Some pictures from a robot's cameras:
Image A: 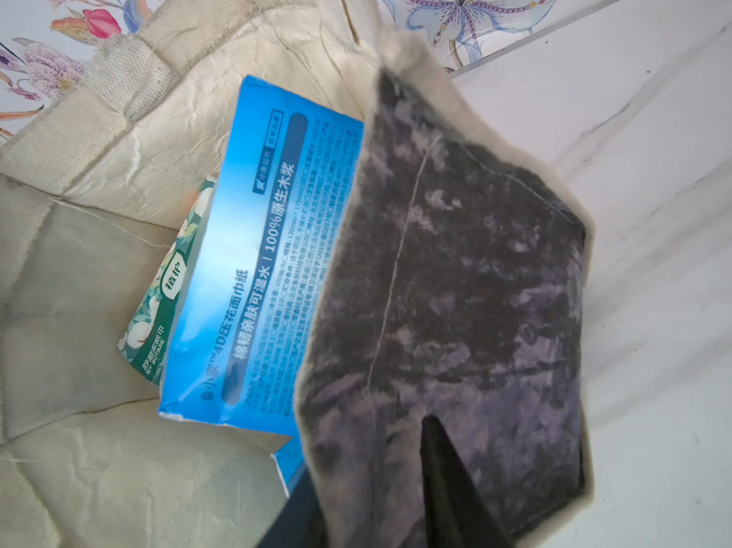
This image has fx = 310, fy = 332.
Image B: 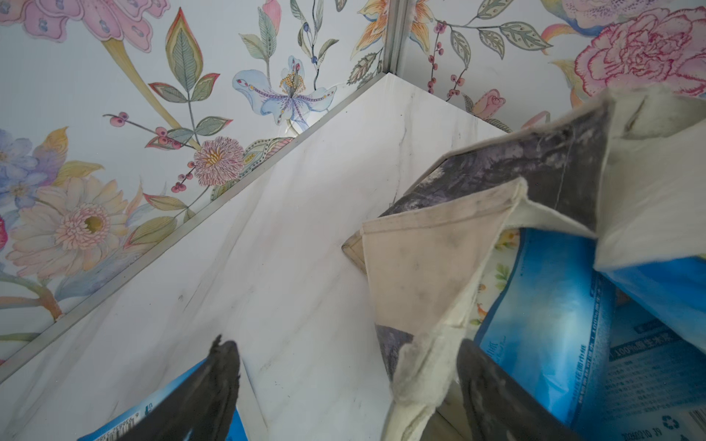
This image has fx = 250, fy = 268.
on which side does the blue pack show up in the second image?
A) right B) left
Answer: A)
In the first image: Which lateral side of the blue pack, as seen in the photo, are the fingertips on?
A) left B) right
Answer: B)
